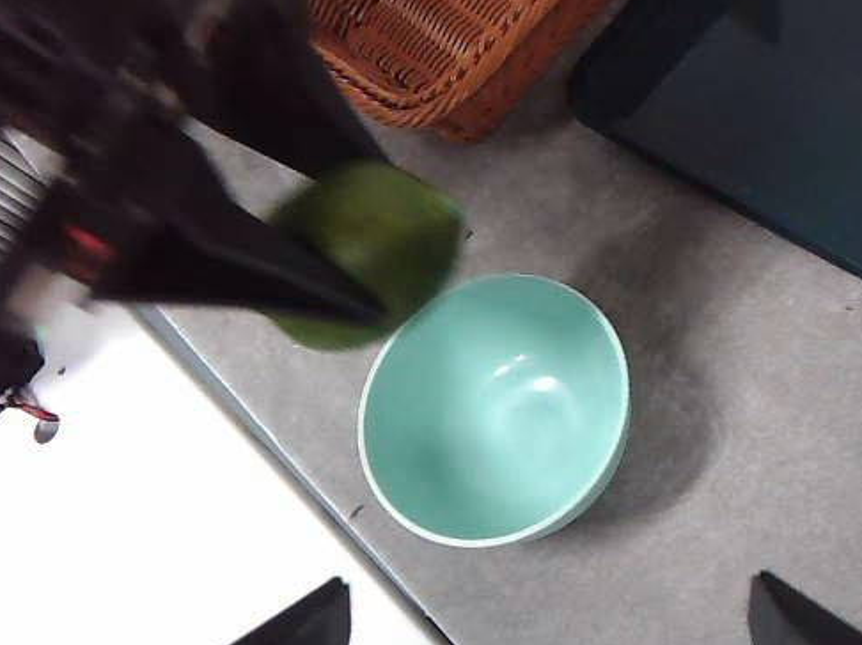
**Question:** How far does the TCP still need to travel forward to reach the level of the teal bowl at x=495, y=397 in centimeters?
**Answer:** 26.0 cm.

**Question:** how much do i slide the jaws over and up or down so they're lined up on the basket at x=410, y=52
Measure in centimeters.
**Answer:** Left 8.3 cm, up 9.8 cm.

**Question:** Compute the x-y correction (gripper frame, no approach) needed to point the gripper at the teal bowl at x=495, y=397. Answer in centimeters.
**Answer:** Left 2.6 cm, down 6.3 cm.

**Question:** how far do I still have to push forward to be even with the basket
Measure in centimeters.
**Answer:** 42.4 cm.

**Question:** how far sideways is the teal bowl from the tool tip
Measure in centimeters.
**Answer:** Left 2.6 cm.

